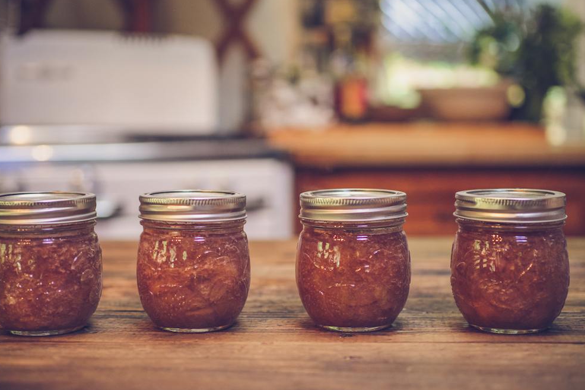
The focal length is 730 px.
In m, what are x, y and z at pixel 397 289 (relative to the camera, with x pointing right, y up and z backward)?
(0.08, -0.07, -0.53)

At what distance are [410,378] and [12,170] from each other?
1375 mm

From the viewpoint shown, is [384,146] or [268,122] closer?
[384,146]

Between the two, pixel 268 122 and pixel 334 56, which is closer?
pixel 268 122

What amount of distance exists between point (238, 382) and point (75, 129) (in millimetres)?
2141

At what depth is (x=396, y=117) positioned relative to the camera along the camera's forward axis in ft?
9.02

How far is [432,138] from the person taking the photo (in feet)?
6.39

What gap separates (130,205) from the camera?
166 centimetres

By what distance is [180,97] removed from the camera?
2.54 metres

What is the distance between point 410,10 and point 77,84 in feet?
8.92

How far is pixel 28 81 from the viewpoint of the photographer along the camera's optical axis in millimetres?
2390

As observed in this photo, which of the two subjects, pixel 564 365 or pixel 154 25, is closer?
pixel 564 365

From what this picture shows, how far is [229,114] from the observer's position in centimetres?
389

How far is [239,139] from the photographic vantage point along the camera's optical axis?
7.18ft

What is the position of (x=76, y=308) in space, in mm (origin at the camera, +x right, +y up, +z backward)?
(-156, -82, -523)

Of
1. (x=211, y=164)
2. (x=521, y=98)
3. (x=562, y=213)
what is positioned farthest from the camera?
(x=521, y=98)

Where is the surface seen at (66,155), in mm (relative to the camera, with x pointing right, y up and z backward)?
(-515, 90, -1648)

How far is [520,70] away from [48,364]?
2.39 metres

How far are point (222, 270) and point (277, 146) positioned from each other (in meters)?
1.42

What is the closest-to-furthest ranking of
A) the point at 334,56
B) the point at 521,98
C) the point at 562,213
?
the point at 562,213, the point at 521,98, the point at 334,56

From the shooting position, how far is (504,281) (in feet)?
1.67

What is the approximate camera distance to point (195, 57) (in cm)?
256

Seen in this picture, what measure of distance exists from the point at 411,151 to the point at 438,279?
3.86 ft
